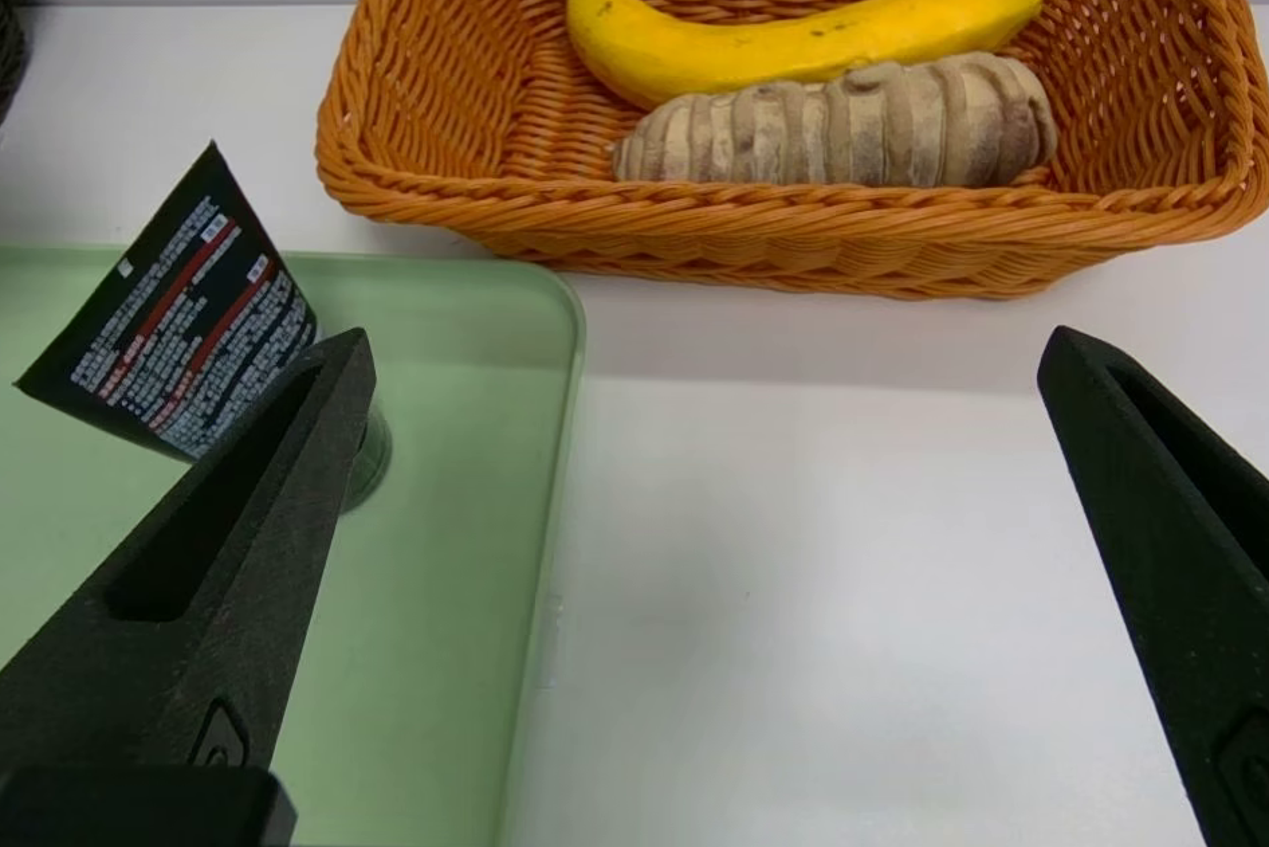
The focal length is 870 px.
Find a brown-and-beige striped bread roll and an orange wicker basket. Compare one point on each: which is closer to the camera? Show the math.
Brown-and-beige striped bread roll: at (849, 126), depth: about 28.2 cm
Orange wicker basket: at (796, 227), depth: about 25.6 cm
Compare the depths: 25.6 < 28.2
Answer: orange wicker basket
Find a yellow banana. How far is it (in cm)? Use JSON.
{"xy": [796, 39], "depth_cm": 33.6}
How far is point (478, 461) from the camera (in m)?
0.323
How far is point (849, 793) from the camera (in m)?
0.263
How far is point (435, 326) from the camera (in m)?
0.351
